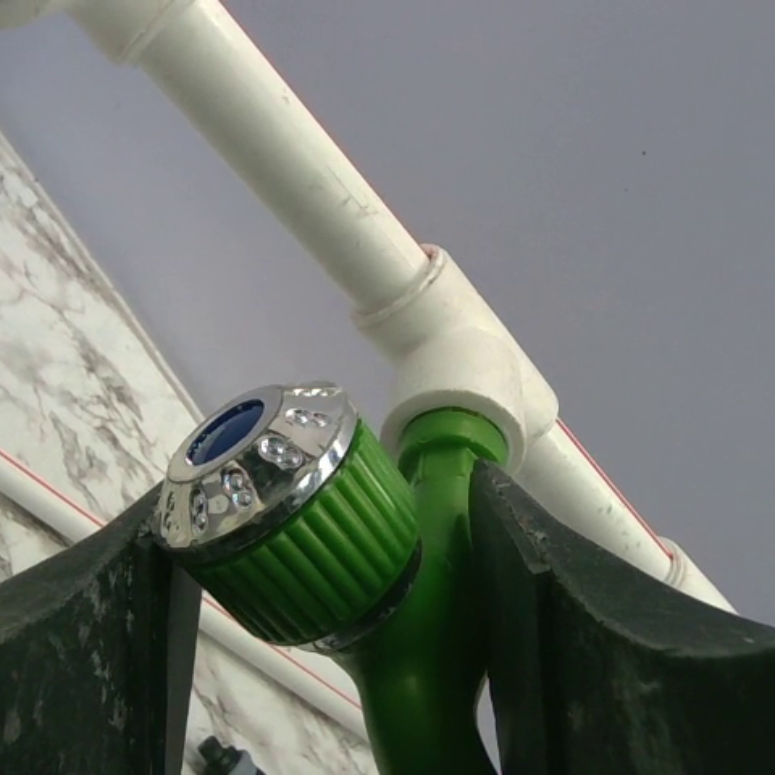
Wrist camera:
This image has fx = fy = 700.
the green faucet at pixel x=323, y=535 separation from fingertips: 4.4 centimetres
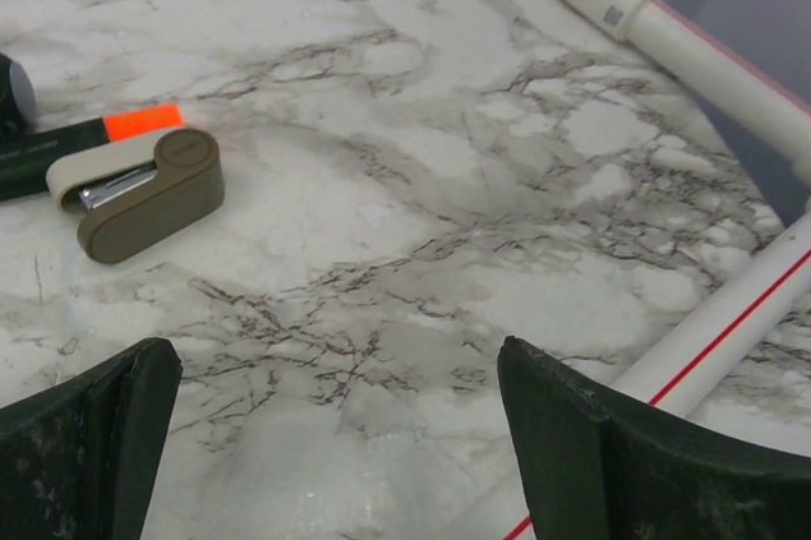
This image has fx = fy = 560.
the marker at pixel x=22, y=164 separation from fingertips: 16.4 centimetres
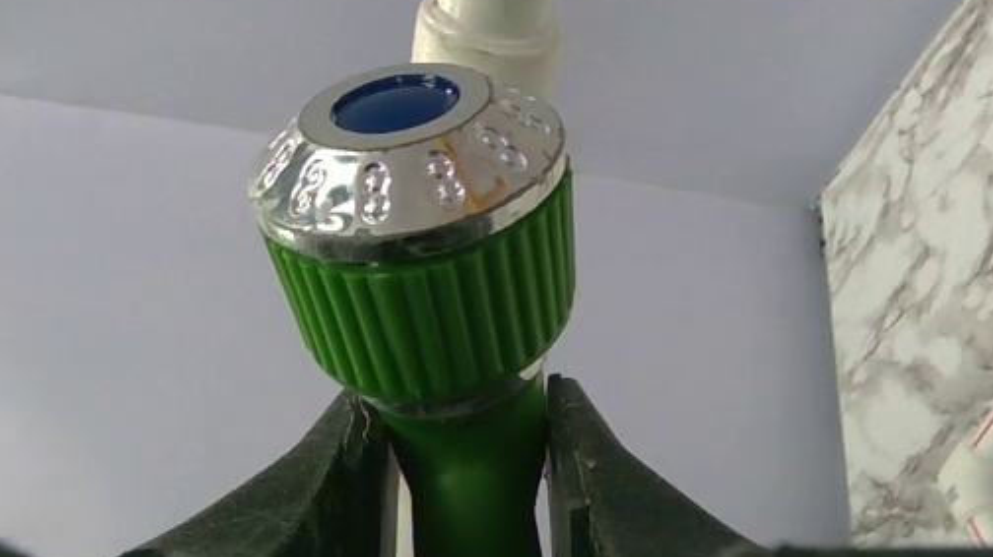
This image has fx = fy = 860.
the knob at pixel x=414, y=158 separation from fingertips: 6.5 centimetres
